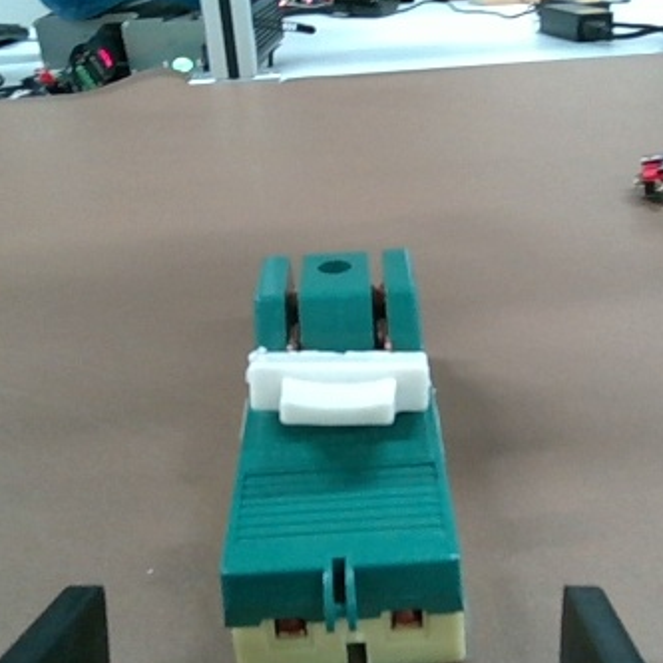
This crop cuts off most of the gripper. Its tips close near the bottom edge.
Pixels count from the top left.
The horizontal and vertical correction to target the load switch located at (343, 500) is 0 centimetres to the right and 3 centimetres up.
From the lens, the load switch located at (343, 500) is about 15 centimetres away.
